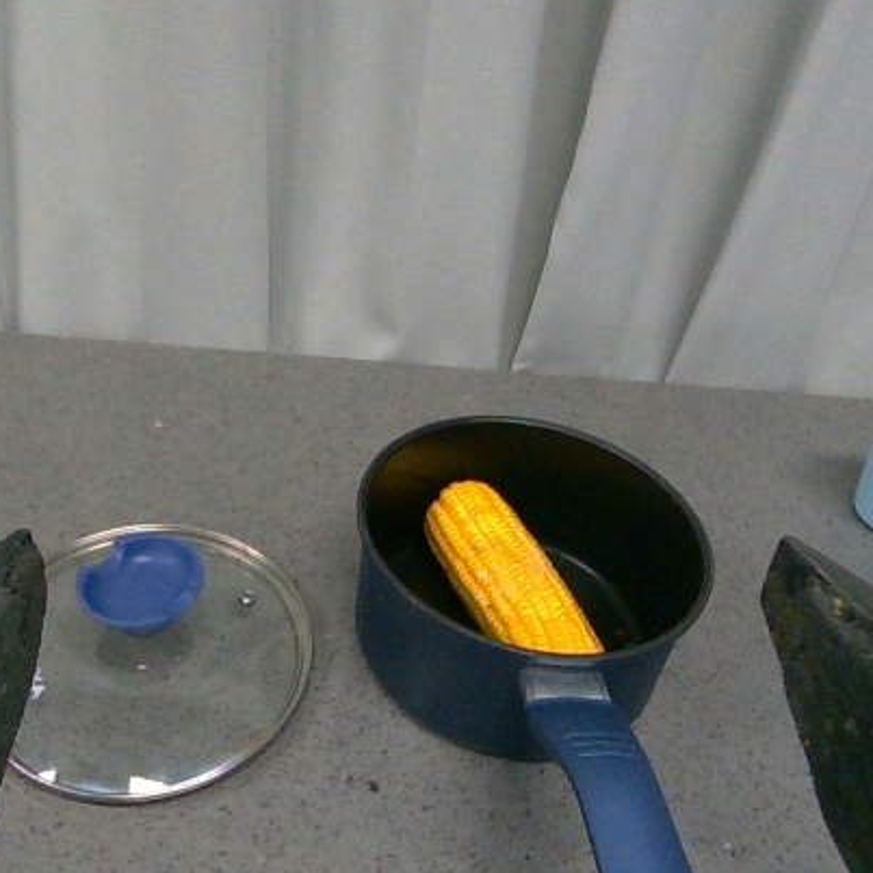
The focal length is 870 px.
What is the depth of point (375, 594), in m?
0.406
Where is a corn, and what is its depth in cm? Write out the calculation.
Pixel: (503, 577)
Endpoints: (468, 606), (544, 555)
Span in pixels = √((544 - 468)² + (606 - 555)²) = 92 px
True span ≈ 4.6 cm
Depth = focal length × true span / span in pixels = 870 × 4.6 / 92 = 43.5 cm
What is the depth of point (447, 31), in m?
0.553
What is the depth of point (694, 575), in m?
0.402
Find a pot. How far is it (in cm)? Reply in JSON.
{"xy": [624, 538], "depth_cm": 46.8}
